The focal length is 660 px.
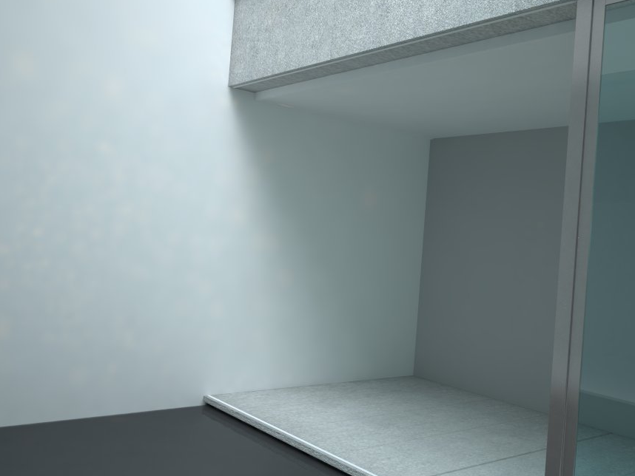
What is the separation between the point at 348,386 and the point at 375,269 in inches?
36.9

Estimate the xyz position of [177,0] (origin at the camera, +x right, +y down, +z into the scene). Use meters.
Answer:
(-0.88, -1.49, 4.04)

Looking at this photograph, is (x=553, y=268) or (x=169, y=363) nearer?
(x=169, y=363)

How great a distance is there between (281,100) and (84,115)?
1.32 meters

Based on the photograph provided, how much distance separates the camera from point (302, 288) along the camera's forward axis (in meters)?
4.78

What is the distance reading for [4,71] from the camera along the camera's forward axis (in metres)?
3.42

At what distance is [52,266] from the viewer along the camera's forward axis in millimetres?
3641

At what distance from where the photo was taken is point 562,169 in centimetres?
463

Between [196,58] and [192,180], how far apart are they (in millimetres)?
785

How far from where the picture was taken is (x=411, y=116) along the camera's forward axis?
4.65 metres

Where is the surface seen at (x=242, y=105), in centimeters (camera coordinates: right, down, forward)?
(-51, -89, 438)

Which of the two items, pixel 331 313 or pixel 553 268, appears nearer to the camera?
pixel 553 268

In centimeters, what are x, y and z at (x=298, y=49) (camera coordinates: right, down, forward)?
(-11, -108, 372)

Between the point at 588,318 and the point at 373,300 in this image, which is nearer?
the point at 588,318

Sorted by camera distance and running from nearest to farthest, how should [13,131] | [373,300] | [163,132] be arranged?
[13,131] < [163,132] < [373,300]

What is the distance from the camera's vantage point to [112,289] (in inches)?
152

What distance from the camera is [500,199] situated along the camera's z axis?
5000mm

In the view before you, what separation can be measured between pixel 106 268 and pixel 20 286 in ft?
1.62

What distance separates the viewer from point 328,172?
4.88 metres

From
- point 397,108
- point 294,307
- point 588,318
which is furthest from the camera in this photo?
point 294,307

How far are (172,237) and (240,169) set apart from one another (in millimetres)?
672

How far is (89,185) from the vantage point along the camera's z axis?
148 inches

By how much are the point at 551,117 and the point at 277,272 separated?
2.12 meters
